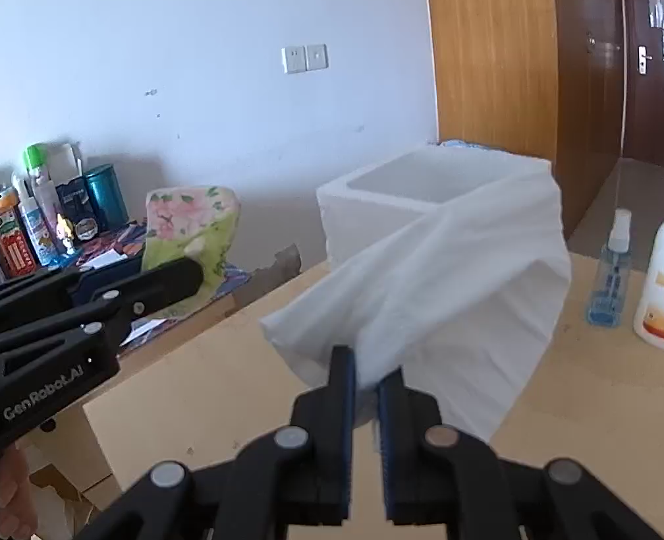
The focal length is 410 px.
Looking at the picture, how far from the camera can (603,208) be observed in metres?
2.214

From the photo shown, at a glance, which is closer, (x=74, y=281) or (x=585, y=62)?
(x=74, y=281)

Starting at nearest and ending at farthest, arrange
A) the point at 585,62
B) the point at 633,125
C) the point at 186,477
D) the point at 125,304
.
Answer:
1. the point at 186,477
2. the point at 125,304
3. the point at 585,62
4. the point at 633,125

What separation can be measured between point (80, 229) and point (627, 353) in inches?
39.79

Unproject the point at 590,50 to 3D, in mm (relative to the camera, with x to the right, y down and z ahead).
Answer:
(1371, -1179, 1603)

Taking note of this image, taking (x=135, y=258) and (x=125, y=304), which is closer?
(x=125, y=304)

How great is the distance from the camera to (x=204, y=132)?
1.049m

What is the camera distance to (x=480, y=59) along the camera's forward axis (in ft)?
4.844

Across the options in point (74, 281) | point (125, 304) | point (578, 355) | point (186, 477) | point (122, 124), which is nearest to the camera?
point (186, 477)

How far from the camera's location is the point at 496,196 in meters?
0.123

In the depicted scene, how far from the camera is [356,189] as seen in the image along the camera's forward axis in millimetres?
389

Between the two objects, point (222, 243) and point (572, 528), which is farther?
point (222, 243)

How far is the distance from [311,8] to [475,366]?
1.361 meters

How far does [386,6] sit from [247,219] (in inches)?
39.43

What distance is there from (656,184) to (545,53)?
7.249 feet

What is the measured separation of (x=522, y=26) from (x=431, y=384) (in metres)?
1.691

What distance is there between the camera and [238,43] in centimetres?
102.3

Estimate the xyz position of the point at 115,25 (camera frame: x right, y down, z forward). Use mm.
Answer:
(-558, -599, 768)

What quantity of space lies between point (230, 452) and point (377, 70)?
1466 millimetres

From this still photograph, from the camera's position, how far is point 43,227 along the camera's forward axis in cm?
72.4

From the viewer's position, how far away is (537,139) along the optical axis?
1.473m

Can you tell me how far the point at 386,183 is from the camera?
425 millimetres

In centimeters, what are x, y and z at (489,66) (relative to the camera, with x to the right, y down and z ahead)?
(65.8, -86.3, 146.2)
